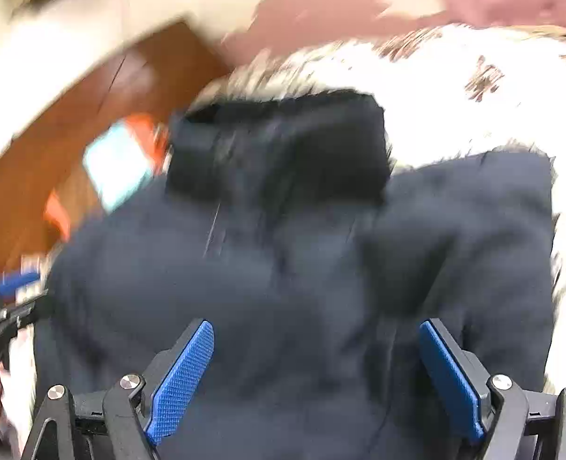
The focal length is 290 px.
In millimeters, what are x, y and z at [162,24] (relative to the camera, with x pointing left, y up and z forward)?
(579, 942, 994)

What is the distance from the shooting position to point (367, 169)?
0.197m

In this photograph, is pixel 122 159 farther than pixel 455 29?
Yes

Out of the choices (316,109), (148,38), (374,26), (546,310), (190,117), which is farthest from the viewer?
(148,38)

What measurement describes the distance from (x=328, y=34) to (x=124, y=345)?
3.649 ft

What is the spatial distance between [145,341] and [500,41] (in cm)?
66.6

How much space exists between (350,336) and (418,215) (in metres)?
0.078

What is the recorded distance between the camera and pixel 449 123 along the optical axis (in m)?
0.293

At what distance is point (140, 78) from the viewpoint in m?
0.959

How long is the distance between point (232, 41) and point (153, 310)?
1350mm

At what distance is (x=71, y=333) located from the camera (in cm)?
17.7

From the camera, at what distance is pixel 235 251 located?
0.201 m

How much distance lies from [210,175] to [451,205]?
18.5 cm

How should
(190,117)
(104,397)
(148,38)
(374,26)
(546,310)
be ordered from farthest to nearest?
(148,38)
(374,26)
(190,117)
(546,310)
(104,397)

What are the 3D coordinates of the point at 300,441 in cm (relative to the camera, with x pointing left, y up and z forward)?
(-0.6, -10.0, 11.1)

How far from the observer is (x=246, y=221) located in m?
0.220

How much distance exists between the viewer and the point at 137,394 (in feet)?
0.207

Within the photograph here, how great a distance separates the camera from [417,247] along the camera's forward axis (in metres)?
0.142

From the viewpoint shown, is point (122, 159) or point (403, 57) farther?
point (122, 159)

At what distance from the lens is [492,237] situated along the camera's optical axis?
0.116m

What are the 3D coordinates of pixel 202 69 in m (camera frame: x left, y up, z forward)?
(0.379, 0.723, 1.131)

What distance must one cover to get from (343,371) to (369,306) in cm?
3.7

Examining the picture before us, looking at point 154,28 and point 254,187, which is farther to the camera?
point 154,28
